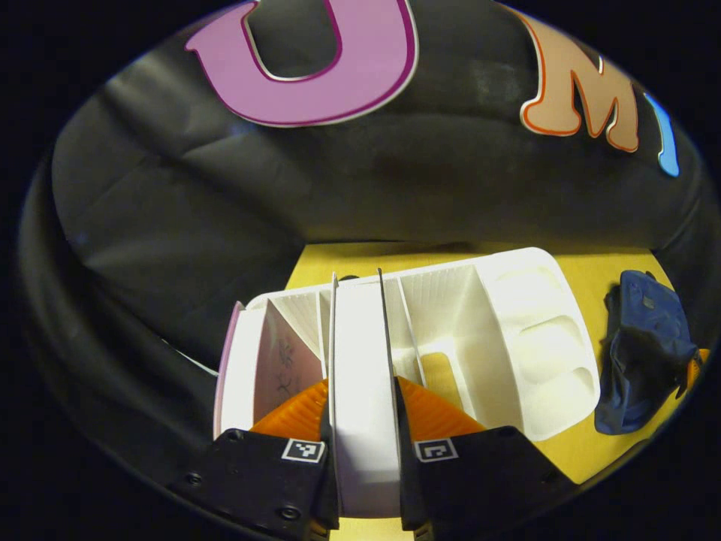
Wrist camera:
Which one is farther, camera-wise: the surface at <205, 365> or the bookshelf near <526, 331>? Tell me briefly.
The surface at <205, 365> lies farther out.
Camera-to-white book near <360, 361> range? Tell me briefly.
Close to 127 millimeters.
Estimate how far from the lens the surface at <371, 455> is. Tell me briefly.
The surface at <371, 455> sits about 78 millimeters away.
